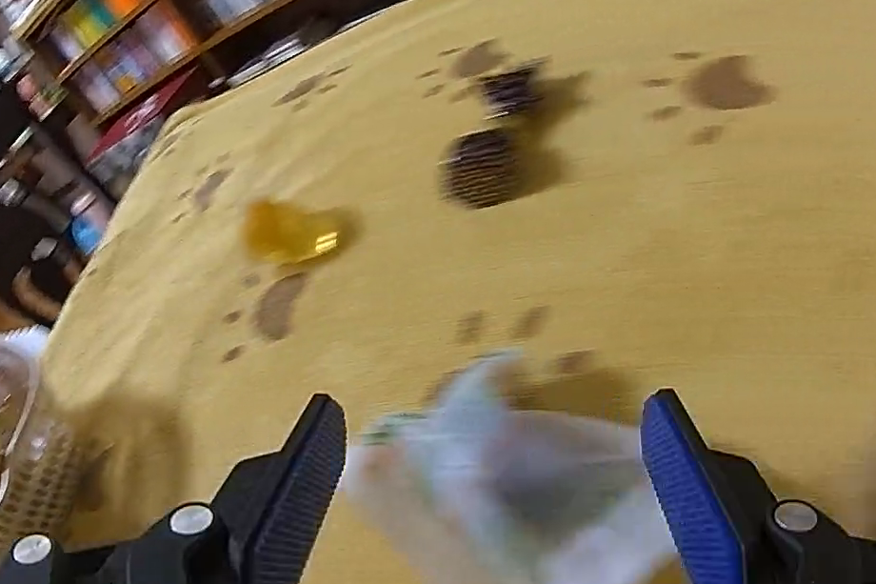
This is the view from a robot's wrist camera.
[request] Checking: how far is the blurred white snack packet at pixel (527, 518) from my camera right now?
[reply] around 15.0 centimeters
[request] Tell me how far into the scene the dark candy at pixel (484, 180) sits, measured from the camera.
[reply] around 26.2 centimeters
[request] What width must the gripper clear to close on the yellow wrapped candy at pixel (293, 232)?
[reply] around 3.2 centimeters
[request] Give me the direct distance from the dark candy at pixel (484, 180) to the blurred white snack packet at pixel (527, 518).
[reply] around 15.5 centimeters
